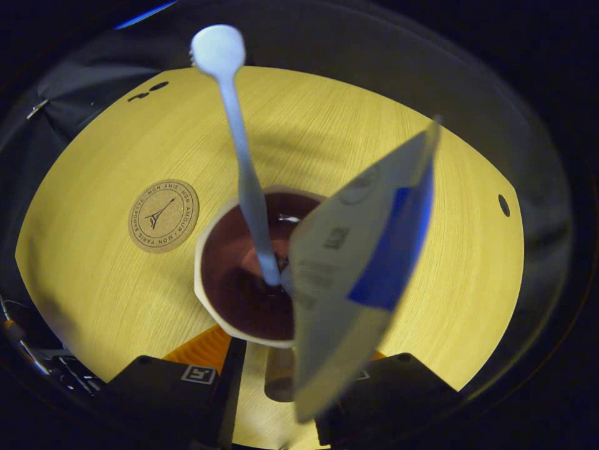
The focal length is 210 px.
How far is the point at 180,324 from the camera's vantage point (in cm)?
13.2

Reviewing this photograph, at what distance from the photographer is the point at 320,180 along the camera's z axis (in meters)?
0.203

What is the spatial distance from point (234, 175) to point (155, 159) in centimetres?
12.0

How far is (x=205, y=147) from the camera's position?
8.08 inches

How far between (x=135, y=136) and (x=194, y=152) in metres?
0.149

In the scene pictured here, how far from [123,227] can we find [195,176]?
0.351 ft

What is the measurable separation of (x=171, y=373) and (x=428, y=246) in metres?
0.245

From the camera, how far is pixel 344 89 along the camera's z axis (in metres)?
0.295

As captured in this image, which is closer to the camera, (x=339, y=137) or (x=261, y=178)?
(x=261, y=178)

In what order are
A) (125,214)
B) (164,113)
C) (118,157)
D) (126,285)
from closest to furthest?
1. (126,285)
2. (125,214)
3. (118,157)
4. (164,113)

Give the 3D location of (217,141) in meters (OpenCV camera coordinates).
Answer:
(-0.095, -0.117, 0.210)

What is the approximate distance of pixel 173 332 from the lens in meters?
0.128

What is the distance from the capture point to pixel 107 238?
149 mm

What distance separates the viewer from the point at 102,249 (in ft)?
0.470

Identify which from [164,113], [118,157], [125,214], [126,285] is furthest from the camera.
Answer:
[164,113]

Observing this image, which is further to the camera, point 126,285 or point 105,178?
point 105,178

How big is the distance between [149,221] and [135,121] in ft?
0.860

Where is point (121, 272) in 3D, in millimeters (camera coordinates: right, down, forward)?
(-180, 54, 140)

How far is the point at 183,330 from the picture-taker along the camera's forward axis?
5.14 inches

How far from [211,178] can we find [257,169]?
50 millimetres

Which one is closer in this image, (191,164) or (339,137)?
(191,164)

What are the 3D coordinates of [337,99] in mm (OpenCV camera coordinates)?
(75, -240, 275)

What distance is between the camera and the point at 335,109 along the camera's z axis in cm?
26.0
